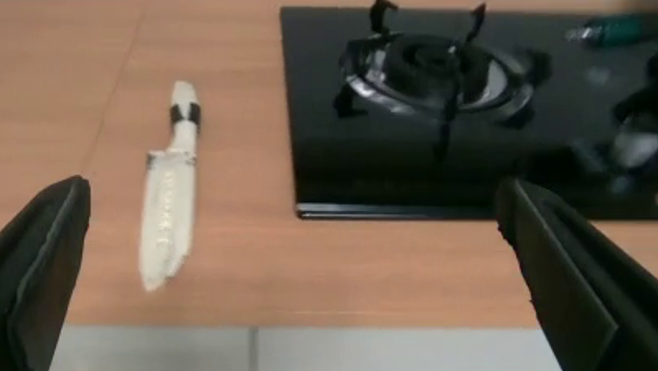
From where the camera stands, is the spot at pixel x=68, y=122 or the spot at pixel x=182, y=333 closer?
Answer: spot at pixel x=182, y=333
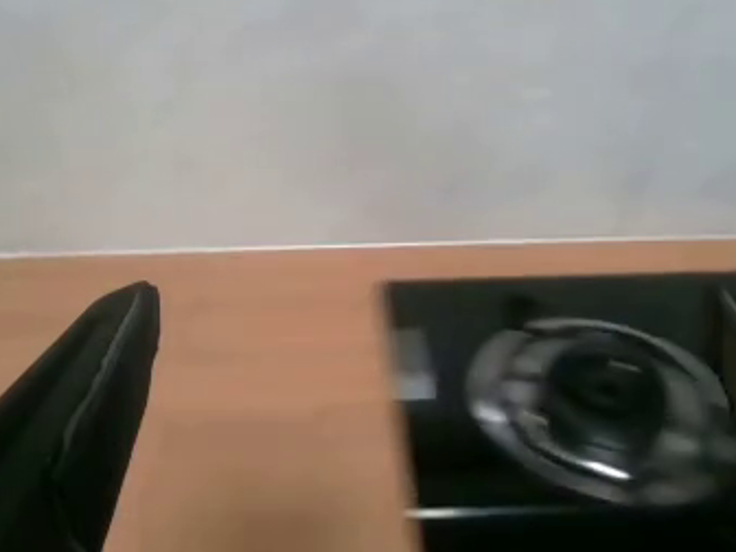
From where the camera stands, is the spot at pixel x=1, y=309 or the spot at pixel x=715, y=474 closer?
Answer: spot at pixel x=715, y=474
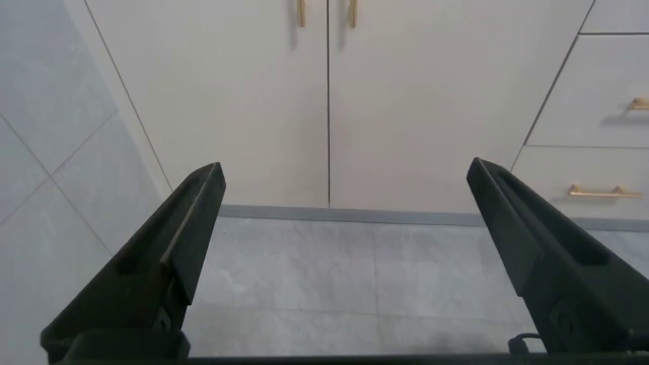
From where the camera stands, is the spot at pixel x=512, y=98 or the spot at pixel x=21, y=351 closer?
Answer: spot at pixel x=21, y=351
